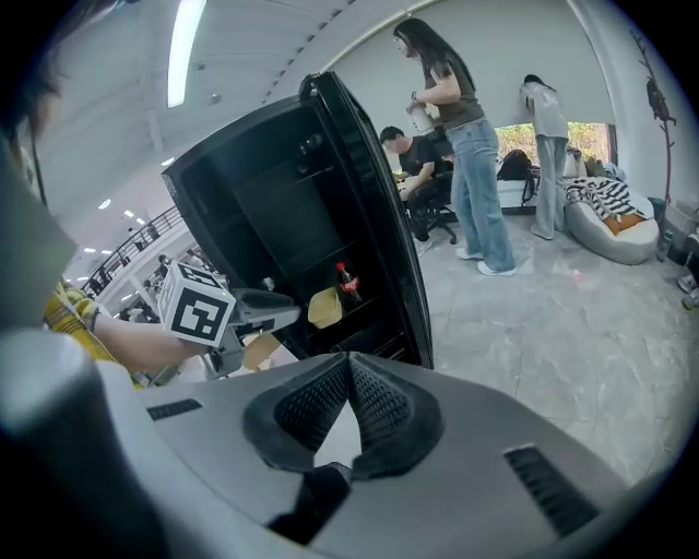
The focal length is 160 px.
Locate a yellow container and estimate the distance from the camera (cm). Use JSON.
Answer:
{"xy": [324, 306], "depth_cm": 59.3}

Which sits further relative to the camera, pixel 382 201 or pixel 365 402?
pixel 382 201

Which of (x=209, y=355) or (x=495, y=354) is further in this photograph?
(x=495, y=354)

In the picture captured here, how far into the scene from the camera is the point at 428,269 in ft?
4.116

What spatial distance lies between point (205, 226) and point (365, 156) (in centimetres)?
34.8

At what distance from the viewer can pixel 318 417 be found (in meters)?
0.074

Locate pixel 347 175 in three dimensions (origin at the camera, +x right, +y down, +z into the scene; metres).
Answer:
(-0.008, -0.212, 0.319)

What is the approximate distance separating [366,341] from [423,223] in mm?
1150

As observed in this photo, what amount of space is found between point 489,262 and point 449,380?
1.301 metres

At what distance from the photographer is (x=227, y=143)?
223 millimetres

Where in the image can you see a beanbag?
[614,247]

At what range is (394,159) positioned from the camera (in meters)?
1.406

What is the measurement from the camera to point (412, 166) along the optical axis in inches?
52.18

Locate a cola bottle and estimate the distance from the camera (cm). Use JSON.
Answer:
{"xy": [347, 283], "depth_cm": 51.5}

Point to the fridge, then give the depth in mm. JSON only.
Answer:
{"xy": [377, 207], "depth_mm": 325}

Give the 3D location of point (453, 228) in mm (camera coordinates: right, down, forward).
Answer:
(1076, -491, 1550)

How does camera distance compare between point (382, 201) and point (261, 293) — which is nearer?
point (261, 293)

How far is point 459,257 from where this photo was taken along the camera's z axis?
1.202 metres

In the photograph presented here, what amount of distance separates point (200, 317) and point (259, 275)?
30.3 cm

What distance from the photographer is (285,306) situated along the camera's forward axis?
10.38 inches

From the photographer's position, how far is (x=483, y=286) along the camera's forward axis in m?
0.889
